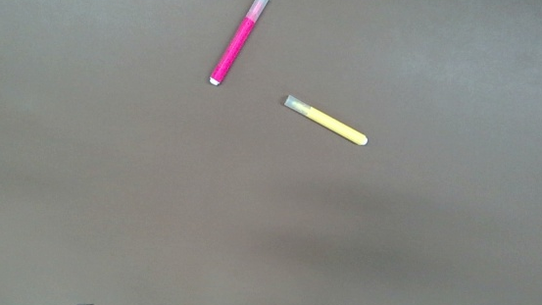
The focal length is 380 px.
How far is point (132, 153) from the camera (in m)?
0.562
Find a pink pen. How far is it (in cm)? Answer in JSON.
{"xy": [228, 57], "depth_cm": 51.4}
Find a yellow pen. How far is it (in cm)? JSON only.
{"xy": [291, 103], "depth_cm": 53.7}
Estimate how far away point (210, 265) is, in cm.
61.2
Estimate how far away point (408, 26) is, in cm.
51.5
